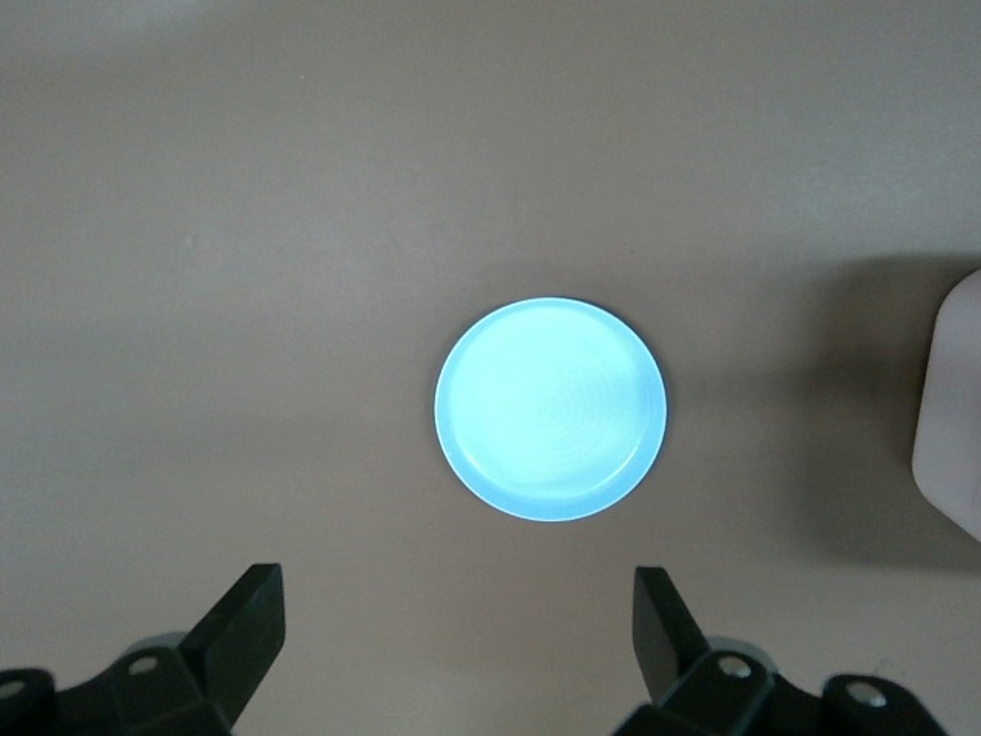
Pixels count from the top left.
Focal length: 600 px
- gripper pushed 20 centimeters where it points... still short of the empty blue plate at (552,408)? (Y/N)
- Y.
- How much should the end effector move right or left, up or down, and forward or back to get to the box at (954,405)?
- Move the gripper 33 centimeters to the right, 2 centimeters up and 25 centimeters forward.
- Is the empty blue plate at (552,408) sitting left or right of the fingertips?
- Hmm, right.
